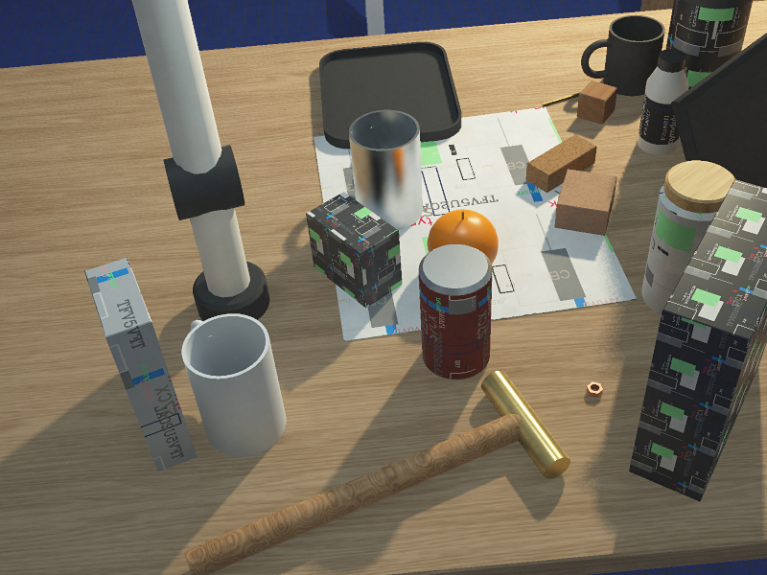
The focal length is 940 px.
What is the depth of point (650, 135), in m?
1.12
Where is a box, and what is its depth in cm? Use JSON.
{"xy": [707, 348], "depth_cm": 67.9}
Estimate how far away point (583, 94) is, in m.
1.18
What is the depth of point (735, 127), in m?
0.94
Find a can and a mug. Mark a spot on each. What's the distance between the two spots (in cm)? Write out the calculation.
Can: pixel (455, 310), depth ≈ 83.4 cm
Mug: pixel (628, 55), depth ≈ 119.3 cm
Gap across the image ≈ 40.0 cm
Depth gap = 119.3 - 83.4 = 35.9 cm
Total distance = √(gap across the image² + depth gap²) = √(40.0² + 35.9²) = 53.7 cm
